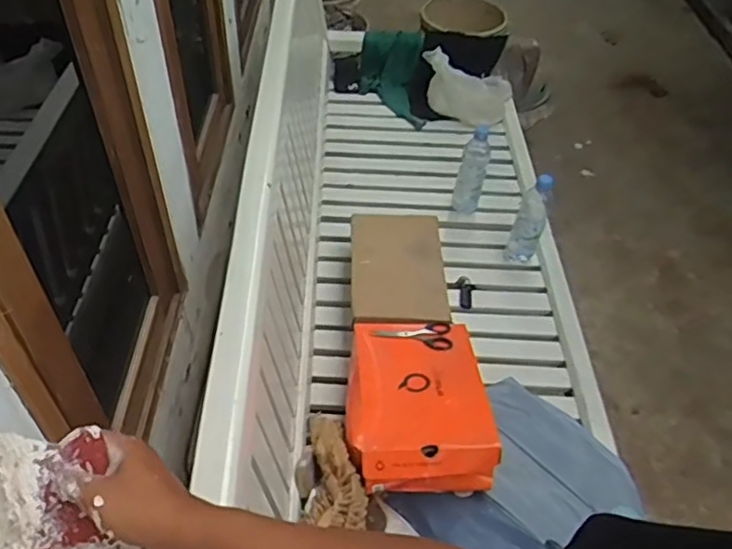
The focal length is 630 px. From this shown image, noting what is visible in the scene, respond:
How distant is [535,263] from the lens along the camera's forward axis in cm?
162.1

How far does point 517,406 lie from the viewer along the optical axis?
4.132 ft

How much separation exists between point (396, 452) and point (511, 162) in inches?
45.96

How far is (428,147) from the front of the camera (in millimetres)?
1909

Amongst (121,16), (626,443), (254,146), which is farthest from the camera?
(626,443)

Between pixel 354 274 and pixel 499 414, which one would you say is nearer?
pixel 499 414

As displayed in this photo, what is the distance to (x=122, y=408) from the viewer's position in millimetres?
928

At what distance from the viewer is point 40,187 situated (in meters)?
1.077

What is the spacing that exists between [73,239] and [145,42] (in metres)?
0.562

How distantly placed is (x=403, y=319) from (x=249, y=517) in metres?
0.851

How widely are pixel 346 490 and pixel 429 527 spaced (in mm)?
173

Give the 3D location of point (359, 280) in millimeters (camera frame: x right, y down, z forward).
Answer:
(-15, 13, 1371)

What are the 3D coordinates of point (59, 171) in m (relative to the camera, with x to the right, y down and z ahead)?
(-0.588, -0.197, 1.177)

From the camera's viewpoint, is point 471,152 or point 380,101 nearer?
point 471,152

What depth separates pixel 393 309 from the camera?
135.5 cm

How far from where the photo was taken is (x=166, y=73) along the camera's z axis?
1.037 meters

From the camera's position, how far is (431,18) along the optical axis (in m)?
2.491

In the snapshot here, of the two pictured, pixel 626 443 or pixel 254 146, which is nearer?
pixel 254 146

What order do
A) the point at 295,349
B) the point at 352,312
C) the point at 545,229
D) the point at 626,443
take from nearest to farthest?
the point at 295,349 → the point at 352,312 → the point at 545,229 → the point at 626,443

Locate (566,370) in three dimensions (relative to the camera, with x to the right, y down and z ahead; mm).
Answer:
(428, 206, 1379)

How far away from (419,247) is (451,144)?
1.925 feet

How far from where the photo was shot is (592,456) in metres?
1.219

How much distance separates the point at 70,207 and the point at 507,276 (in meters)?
1.017
